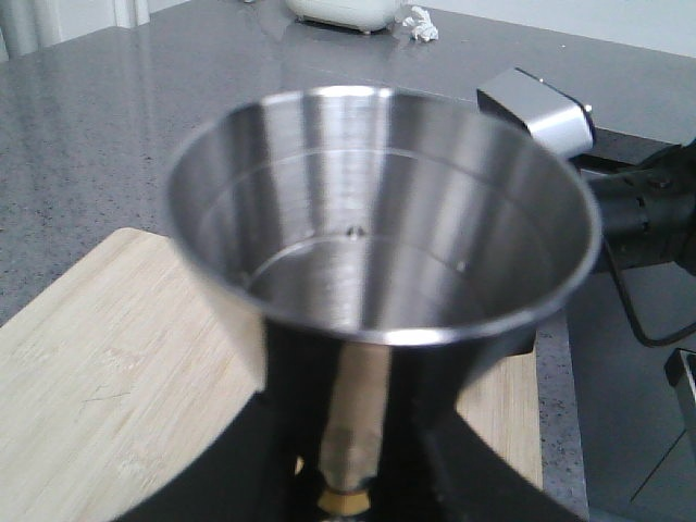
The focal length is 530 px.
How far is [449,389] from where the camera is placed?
2.67 inches

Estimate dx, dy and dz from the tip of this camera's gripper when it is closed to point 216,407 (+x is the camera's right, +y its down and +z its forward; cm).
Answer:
(-6.3, 4.8, 14.2)

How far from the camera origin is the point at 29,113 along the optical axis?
0.52 meters

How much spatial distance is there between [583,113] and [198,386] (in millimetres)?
222

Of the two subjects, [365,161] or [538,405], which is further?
[538,405]

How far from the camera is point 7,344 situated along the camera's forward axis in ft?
0.89

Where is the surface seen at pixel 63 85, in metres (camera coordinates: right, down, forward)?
(-0.310, -0.167, 0.588)

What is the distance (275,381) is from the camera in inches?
2.71

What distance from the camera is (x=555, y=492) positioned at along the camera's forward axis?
26.6 cm

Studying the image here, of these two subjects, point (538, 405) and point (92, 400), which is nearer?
point (92, 400)

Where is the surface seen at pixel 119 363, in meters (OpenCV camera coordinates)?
(-0.116, 0.063, 0.272)

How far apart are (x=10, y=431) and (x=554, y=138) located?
271 mm

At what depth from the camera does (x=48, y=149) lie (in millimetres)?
473

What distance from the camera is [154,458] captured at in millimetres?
233

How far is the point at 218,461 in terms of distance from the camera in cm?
6.7

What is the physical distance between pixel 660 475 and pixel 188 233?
4.125 feet

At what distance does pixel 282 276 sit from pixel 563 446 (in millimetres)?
243

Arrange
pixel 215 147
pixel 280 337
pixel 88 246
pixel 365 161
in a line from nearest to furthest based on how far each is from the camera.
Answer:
pixel 280 337, pixel 215 147, pixel 365 161, pixel 88 246

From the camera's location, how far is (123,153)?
1.587 ft

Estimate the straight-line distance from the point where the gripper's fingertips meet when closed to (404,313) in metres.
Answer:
0.02

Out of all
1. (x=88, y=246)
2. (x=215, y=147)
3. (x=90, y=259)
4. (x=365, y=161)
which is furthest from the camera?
(x=88, y=246)

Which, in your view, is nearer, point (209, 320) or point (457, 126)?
point (457, 126)

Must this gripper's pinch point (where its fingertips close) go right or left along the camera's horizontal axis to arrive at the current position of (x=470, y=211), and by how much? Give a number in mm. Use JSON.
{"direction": "right", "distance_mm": 24}

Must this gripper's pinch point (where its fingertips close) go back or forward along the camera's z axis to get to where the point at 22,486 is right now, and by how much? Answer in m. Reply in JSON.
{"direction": "forward", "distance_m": 0.099}

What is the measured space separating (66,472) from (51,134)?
14.50 inches

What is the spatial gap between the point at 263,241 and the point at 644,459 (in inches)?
45.88

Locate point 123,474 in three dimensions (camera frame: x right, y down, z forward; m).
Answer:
(-0.094, 0.098, 0.226)
